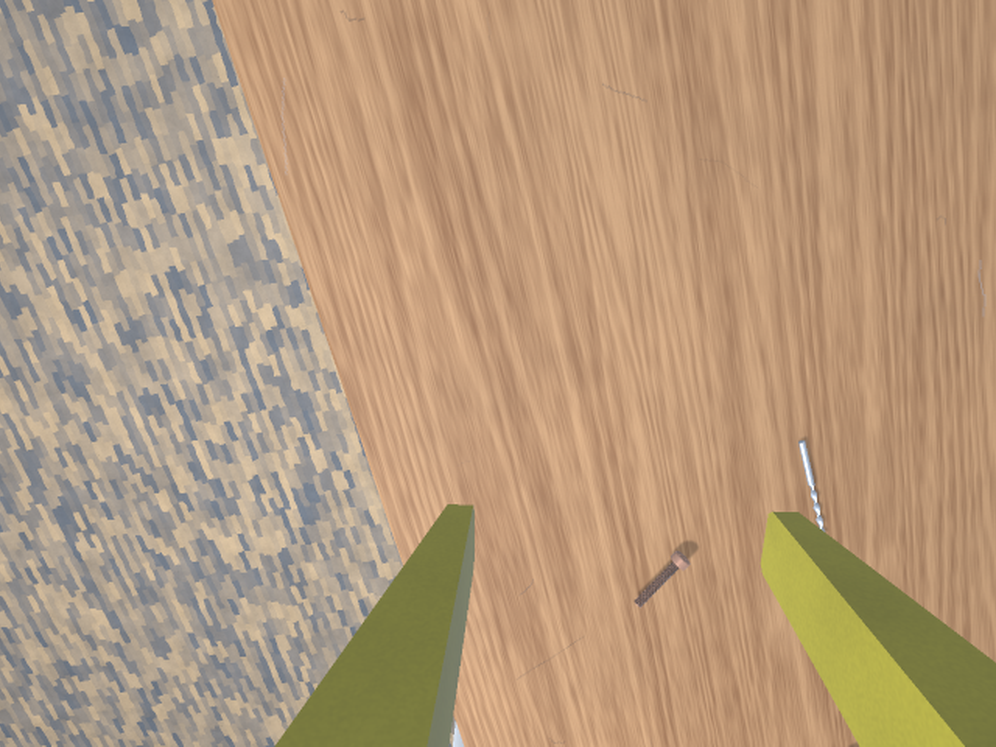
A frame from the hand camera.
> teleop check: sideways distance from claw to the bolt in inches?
Right by 2.0 in
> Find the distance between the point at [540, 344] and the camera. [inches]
11.1 in
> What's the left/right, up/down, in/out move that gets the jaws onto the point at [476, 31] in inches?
Left by 1.6 in; up by 5.2 in; forward by 6.5 in
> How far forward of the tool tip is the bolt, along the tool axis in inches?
6.1 in
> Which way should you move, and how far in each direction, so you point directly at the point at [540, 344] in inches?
Left by 0.5 in; up by 0.0 in
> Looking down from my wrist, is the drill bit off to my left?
No
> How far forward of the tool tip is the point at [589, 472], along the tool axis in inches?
6.4 in
